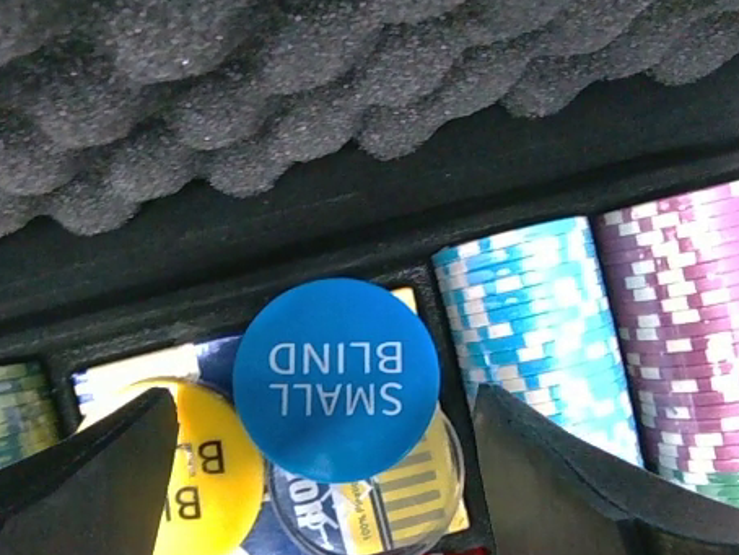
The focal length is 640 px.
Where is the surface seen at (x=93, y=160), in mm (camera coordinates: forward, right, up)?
(123, -53, 23)

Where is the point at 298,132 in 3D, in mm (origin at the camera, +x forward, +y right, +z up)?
(130, -14, 29)

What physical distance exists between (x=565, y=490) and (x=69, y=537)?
0.072m

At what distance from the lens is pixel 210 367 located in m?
0.162

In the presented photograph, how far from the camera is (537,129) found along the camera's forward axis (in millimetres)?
153

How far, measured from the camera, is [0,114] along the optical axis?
102 mm

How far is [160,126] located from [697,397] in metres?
0.135

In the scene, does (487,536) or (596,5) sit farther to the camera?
(487,536)

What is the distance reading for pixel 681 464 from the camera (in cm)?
15.7

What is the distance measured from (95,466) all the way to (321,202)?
7.8cm

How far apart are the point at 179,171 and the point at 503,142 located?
0.074 metres

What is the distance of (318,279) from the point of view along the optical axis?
15.4 cm

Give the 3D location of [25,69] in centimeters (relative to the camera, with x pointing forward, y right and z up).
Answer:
(8.8, -4.7, 2.9)

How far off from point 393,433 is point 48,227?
0.093 metres

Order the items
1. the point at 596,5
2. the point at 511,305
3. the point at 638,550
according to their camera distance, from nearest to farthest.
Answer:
the point at 638,550
the point at 596,5
the point at 511,305

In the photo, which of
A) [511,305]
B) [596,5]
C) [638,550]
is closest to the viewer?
[638,550]

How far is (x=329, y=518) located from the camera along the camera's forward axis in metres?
0.159

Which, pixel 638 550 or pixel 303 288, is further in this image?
pixel 303 288

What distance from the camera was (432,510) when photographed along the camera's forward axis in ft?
0.531

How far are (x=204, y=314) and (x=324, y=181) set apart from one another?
45 mm

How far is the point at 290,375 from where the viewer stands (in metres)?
0.153

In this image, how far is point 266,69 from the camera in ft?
0.328

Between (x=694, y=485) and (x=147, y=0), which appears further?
(x=694, y=485)
